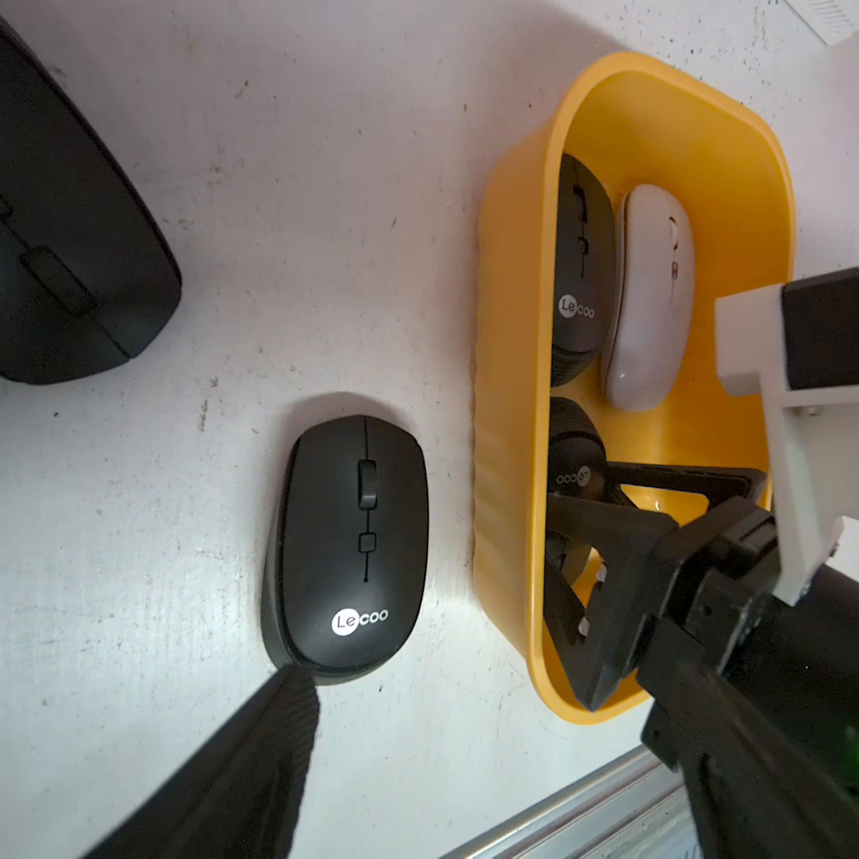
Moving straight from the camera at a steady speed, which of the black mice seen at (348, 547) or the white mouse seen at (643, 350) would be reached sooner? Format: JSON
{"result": "the black mice"}
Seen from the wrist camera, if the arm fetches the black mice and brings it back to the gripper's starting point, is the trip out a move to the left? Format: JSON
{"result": "yes"}
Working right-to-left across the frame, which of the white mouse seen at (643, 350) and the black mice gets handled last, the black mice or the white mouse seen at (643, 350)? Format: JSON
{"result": "the black mice"}
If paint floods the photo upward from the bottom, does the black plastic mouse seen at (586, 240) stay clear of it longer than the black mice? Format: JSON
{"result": "yes"}
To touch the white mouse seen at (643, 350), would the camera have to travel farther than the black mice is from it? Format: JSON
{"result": "yes"}
